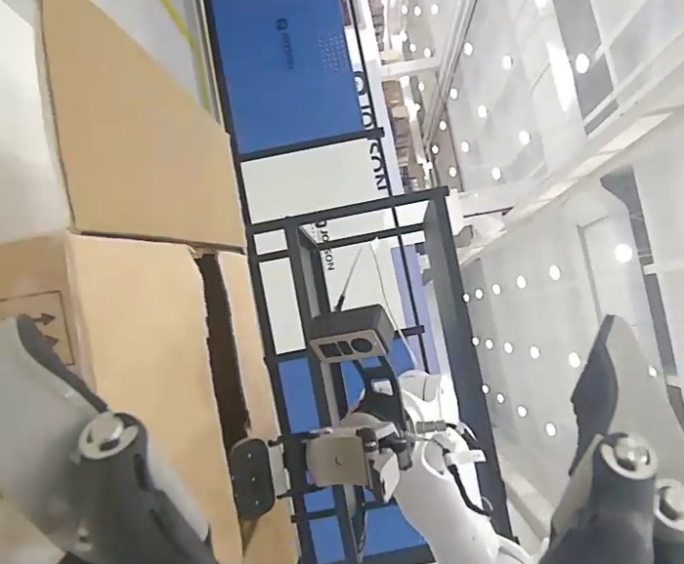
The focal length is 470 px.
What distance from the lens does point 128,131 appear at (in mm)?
275

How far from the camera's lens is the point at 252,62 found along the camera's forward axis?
335.3 centimetres

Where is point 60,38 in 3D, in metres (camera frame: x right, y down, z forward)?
(-0.127, -0.110, 0.218)

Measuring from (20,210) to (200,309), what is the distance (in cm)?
22.1

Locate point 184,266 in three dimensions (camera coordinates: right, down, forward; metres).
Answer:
(-0.100, -0.009, 0.305)

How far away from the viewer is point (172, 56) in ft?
9.243

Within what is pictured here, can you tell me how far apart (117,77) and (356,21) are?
3562 mm

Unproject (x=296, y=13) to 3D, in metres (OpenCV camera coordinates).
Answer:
(-0.319, -1.890, 3.346)

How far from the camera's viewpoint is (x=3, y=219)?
391 mm

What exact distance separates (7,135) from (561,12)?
699.6 centimetres

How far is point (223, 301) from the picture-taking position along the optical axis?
39.4 centimetres

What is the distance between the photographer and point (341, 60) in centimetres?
330.2

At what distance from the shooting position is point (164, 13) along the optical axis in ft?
9.198

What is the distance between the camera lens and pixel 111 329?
21.8 cm

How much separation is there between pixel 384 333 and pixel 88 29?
274mm

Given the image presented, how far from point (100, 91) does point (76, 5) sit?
40mm

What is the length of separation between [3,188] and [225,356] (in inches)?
9.06

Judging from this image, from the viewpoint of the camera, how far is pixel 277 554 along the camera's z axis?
42.6 cm
